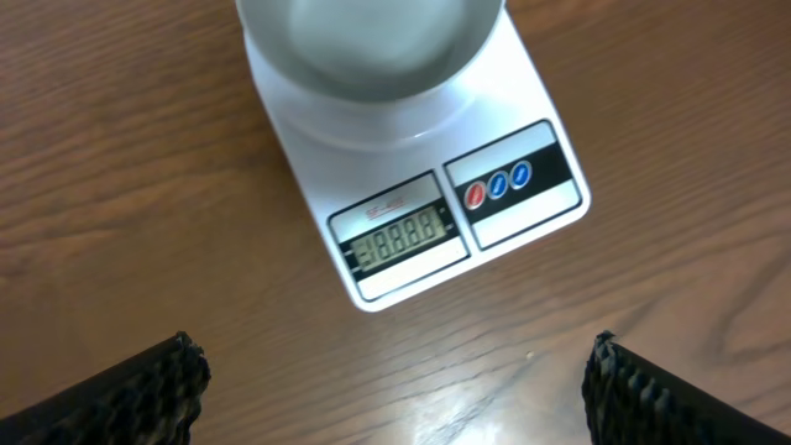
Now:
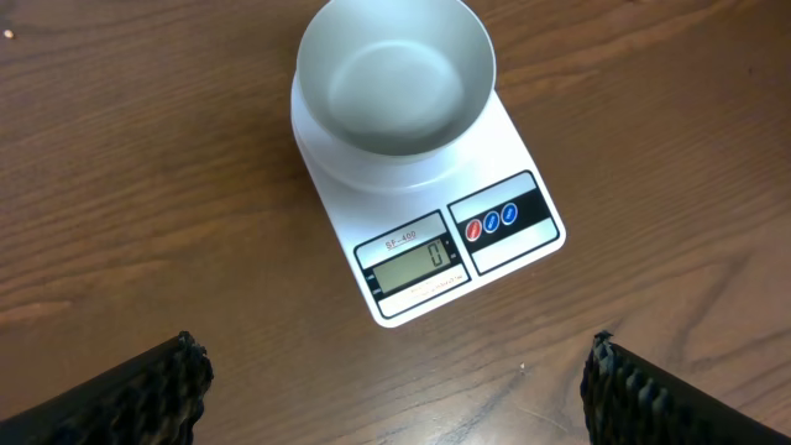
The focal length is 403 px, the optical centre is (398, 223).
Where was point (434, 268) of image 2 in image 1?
[425, 242]
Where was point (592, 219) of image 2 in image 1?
[624, 180]
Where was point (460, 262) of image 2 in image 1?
[457, 235]
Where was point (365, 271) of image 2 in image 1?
[341, 245]
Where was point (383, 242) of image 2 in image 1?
[363, 211]
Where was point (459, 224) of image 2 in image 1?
[457, 188]
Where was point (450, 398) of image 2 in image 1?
[443, 390]
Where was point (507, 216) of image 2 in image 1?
[517, 178]
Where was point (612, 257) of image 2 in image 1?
[645, 227]
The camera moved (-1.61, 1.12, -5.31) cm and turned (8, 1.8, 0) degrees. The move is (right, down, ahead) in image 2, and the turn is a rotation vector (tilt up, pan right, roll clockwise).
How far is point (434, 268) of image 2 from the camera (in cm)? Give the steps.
Match in image 1: (425, 242)
Lens distortion: small
Without the rotation = (425, 242) rotated by (-8, -1.8, 0) degrees = (413, 299)
Shift in y = 299 - 268 = 31 px
Pixels from centre = 299 - 223 = 76 px
Depth = (focal length × move down - pixels from centre × move ahead) / shift = (403 × 1.12 - 76 × (-5.31)) / 31 = (451.36 - (-403.56)) / 31 = 854.92 / 31 = 27.6 cm
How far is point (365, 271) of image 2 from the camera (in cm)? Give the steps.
Match in image 1: (341, 245)
Lens distortion: small
Without the rotation = (341, 245) rotated by (-8, -1.8, 0) degrees = (327, 303)
Shift in x = 327 - 365 = -38 px
Pixels from centre = 327 - 398 = -71 px
Depth = (focal length × move right - pixels from centre × move ahead) / shift = (403 × (-1.61) - (-71) × (-5.31)) / (-38) = (-648.83 - 377.01) / (-38) = -1025.84 / (-38) = 27.0 cm
